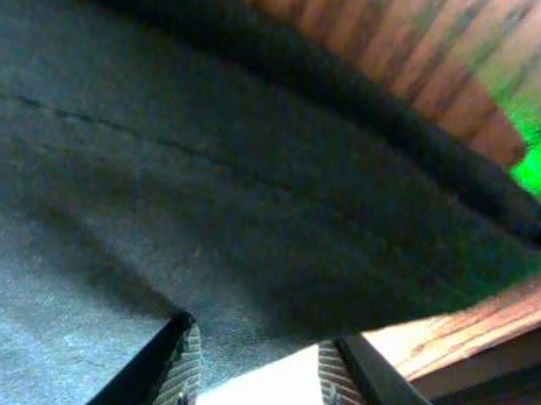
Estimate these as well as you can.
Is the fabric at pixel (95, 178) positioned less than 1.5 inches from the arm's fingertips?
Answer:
nope
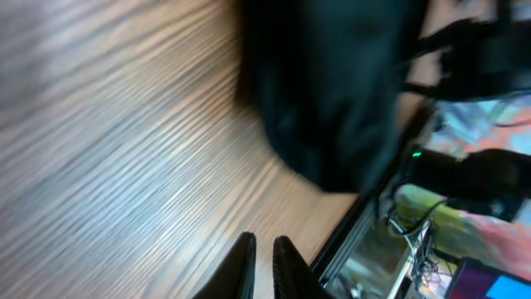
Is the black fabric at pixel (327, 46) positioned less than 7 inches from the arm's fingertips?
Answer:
yep
